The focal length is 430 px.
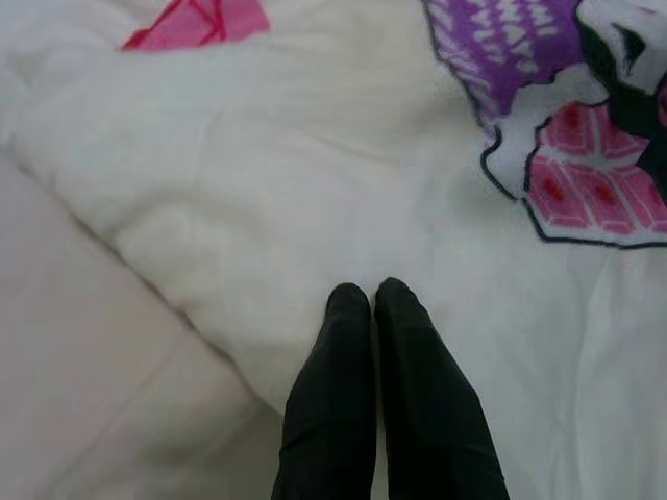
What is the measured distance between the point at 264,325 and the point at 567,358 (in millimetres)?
88

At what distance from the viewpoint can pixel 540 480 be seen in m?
0.111

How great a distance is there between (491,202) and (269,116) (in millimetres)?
80

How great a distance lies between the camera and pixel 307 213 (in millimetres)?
125

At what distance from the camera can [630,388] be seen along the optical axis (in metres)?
0.126

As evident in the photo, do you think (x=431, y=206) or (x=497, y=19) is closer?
(x=431, y=206)

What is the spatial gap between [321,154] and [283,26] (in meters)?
0.086

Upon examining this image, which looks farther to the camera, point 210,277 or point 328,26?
point 328,26

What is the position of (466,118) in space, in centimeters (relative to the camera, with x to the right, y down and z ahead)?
(4.6, -4.6, 14.9)

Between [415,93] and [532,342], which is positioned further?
[415,93]

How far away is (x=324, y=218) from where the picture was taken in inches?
4.89

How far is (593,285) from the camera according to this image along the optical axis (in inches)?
5.29

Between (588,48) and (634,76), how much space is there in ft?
0.066

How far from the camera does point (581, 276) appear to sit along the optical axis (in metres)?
0.133

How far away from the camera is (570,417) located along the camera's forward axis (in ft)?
0.389

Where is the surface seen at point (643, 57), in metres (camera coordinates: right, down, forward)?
(0.116, -0.072, 0.159)

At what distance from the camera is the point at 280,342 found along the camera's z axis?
4.32 inches

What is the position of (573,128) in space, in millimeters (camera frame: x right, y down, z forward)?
(86, -44, 153)

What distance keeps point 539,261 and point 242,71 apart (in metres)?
0.129

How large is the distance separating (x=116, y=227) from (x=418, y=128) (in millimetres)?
110

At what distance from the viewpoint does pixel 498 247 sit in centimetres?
12.9
